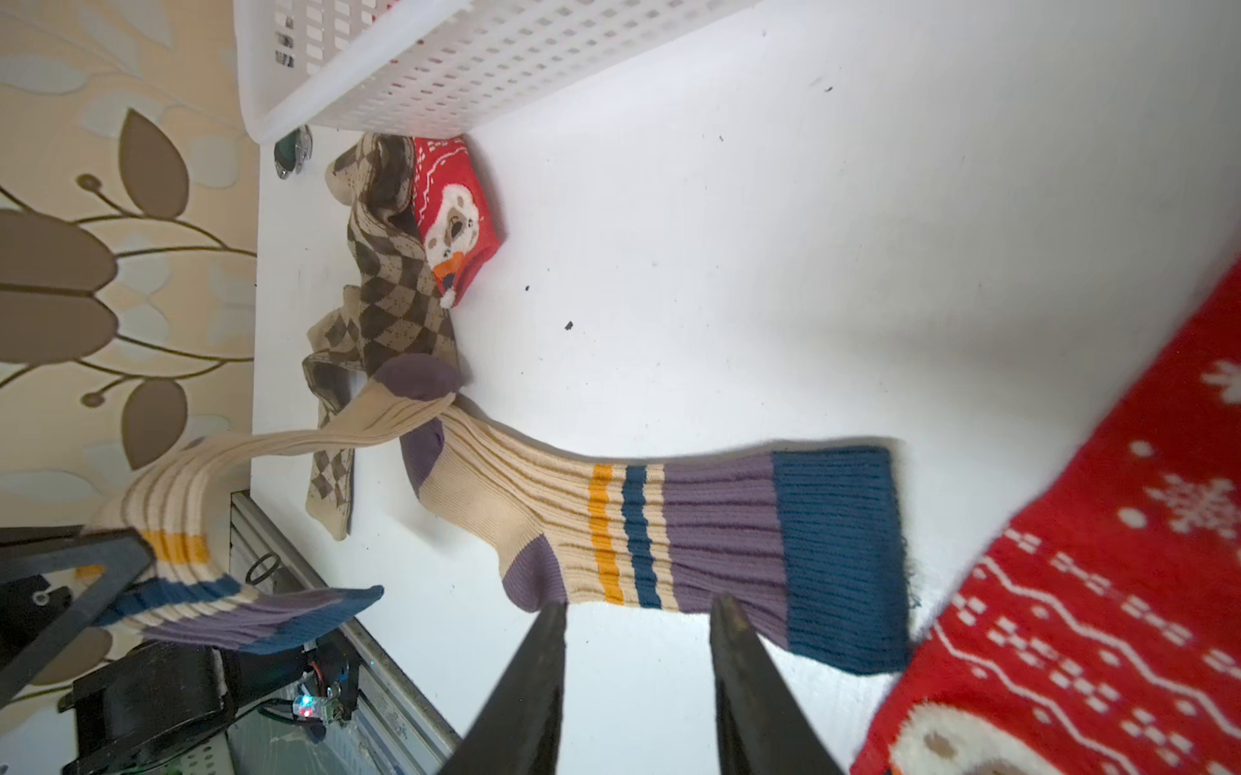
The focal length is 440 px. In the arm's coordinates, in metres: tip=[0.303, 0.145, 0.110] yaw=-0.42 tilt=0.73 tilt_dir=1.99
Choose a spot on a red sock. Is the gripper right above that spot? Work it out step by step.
Red sock: pixel (1106, 569)
Where the gripper would land: (757, 519)
Offset right in the picture ≈ 0.097 m
Offset up in the picture ≈ 0.004 m
Picture right, in the arm's axes = (cos(yaw), sin(yaw)) = (cos(-0.42), sin(-0.42)) = (0.913, -0.408)
Picture up, in the arm's axes = (-sin(yaw), cos(yaw)) = (0.408, 0.913)
Move = offset right * picture right + offset up * picture up = 0.097 * (0.913, -0.408) + 0.004 * (0.408, 0.913) = (0.090, -0.036) m
Target = tip + move = (0.303, 0.145) + (0.090, -0.036) = (0.393, 0.109) m
Distance to move = sqrt(0.090^2 + (-0.036)^2) = 0.097 m
Lined up (within 0.02 m)? 0.097 >= 0.02, so no
